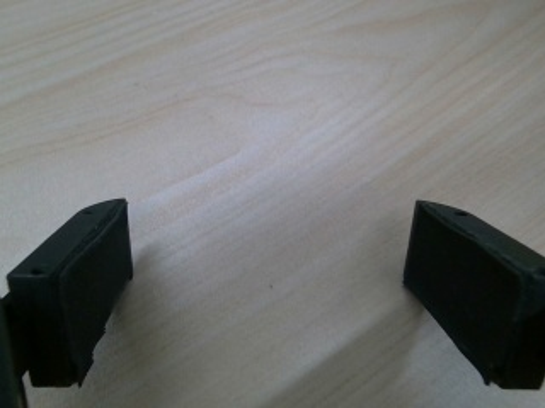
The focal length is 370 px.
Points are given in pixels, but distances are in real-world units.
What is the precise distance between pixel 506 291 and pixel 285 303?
0.169 feet

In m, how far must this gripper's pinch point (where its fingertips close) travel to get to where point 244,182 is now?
0.017

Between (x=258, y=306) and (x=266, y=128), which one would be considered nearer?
(x=258, y=306)

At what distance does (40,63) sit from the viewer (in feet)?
0.432

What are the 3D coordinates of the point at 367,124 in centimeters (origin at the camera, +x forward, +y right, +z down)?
(13.0, 3.2, -2.7)

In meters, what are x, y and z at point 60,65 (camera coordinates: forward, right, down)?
(0.132, -0.080, -0.053)

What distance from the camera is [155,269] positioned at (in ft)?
0.333

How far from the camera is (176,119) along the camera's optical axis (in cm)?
12.5

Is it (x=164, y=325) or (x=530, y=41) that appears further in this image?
(x=530, y=41)

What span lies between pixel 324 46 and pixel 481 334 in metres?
0.114

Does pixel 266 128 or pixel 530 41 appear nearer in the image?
pixel 266 128

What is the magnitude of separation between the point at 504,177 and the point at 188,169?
0.333 ft

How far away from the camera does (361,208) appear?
116 millimetres

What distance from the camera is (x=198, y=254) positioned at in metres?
0.105

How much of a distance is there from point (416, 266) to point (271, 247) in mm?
38

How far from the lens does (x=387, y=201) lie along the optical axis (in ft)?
0.386

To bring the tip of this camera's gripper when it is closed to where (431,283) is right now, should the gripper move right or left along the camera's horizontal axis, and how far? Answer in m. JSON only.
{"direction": "right", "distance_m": 0.036}

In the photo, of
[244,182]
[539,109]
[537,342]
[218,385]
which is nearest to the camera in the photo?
[537,342]

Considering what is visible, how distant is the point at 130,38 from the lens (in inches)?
5.55

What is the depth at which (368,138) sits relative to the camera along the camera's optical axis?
0.128m

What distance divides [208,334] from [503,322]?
0.212 feet

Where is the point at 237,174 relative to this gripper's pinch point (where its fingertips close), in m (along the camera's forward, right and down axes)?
(0.004, -0.010, -0.017)

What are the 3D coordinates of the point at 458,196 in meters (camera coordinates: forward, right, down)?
(0.121, 0.058, -0.002)

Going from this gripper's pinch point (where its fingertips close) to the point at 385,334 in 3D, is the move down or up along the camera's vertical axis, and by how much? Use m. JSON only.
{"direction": "down", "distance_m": 0.027}

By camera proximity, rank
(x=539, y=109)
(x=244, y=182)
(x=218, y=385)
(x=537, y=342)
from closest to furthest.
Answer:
(x=537, y=342) < (x=218, y=385) < (x=244, y=182) < (x=539, y=109)

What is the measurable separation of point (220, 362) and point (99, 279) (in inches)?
1.56

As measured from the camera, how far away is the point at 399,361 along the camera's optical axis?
0.319 ft
